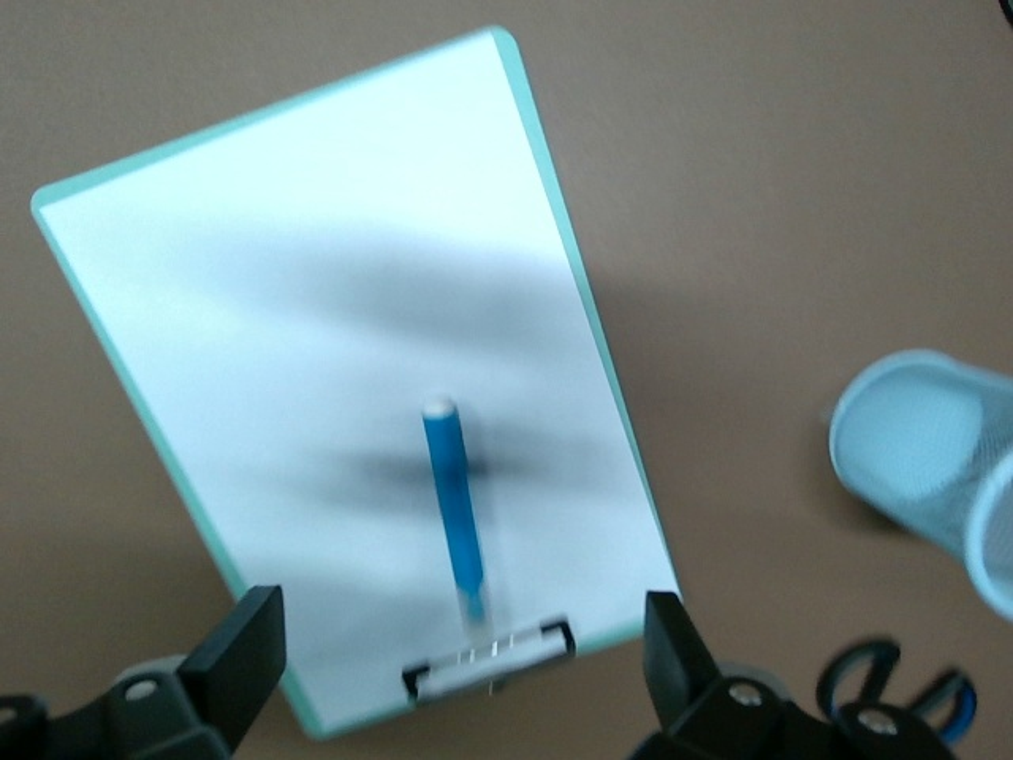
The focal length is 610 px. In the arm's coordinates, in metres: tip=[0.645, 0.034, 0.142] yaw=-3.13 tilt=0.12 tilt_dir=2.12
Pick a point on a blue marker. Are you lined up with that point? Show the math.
Blue marker: pixel (456, 516)
Going straight down, the gripper lands at: (467, 442)
Error right in the picture ≈ -0.006 m
Error up in the picture ≈ -0.037 m
Picture right, in the arm's axes = (cos(yaw), sin(yaw)) = (cos(-3.13), sin(-3.13)) = (-1.000, -0.012)
Picture up, in the arm's axes = (-sin(yaw), cos(yaw)) = (0.012, -1.000)
Move = error right × picture right + error up × picture up = -0.006 × (-1.000, -0.012) + (-0.037) × (0.012, -1.000) = (0.006, 0.037) m
Goal = tip + move = (0.645, 0.034) + (0.006, 0.037) = (0.651, 0.071) m
Distance to move = √(0.006² + 0.037²) = 0.037 m
Lined up (within 0.02 m)? 0.037 ≥ 0.02, so no
